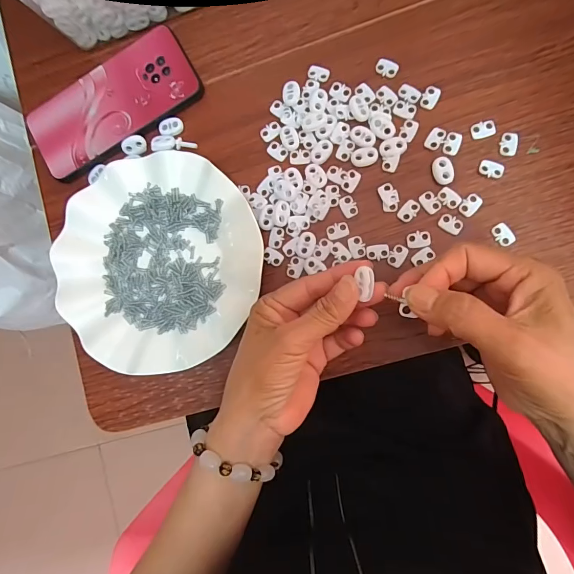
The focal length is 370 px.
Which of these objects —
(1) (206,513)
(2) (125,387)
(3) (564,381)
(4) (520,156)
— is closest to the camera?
(3) (564,381)

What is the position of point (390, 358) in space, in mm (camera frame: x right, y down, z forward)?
(86, 60, 308)

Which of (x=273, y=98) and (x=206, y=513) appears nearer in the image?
(x=206, y=513)

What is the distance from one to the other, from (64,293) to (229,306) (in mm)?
150

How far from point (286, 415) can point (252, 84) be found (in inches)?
11.31

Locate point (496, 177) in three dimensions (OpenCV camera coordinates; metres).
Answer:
(0.171, -0.090, 0.301)

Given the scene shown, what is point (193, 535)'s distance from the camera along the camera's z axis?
245 mm

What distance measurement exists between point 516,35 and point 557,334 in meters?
0.27

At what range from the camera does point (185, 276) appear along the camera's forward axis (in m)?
0.33

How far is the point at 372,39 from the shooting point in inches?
12.71

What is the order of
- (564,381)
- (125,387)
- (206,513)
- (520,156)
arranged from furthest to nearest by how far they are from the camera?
(125,387) → (520,156) → (206,513) → (564,381)

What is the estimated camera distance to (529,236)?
0.989ft

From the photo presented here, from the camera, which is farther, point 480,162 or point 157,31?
point 157,31

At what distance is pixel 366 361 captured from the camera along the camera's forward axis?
30.8cm

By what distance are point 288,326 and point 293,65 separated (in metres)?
0.25

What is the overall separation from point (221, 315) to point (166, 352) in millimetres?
56

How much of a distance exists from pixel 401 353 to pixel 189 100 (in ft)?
0.97

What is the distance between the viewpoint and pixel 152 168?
326 millimetres

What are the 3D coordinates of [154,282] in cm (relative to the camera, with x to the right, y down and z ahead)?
(-12.0, -0.4, 33.3)

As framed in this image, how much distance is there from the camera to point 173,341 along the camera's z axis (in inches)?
12.43

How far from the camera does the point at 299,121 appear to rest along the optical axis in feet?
1.06

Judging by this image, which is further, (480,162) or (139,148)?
(139,148)

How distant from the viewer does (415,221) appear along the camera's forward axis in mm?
309
